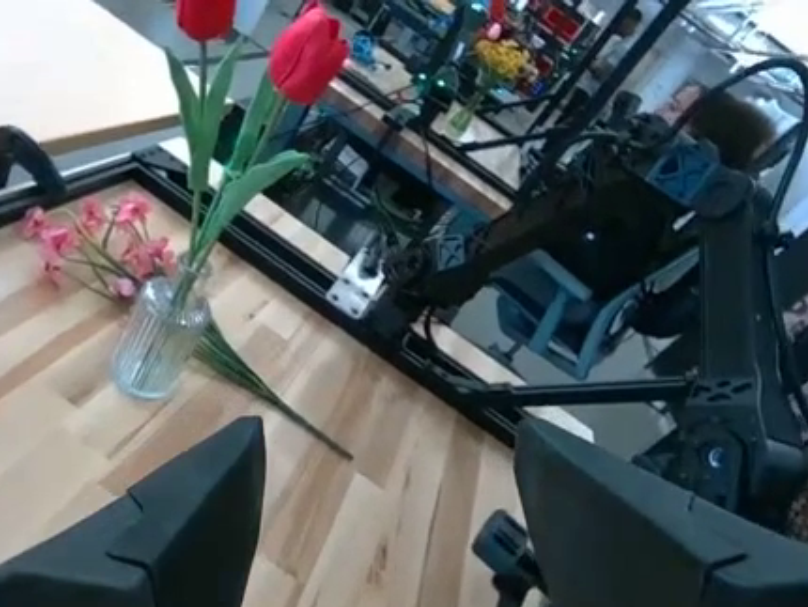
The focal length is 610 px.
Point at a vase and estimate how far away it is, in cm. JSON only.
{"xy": [170, 316], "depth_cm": 46.1}
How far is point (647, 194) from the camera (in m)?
0.50
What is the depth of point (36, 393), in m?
0.46
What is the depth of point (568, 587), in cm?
8.7
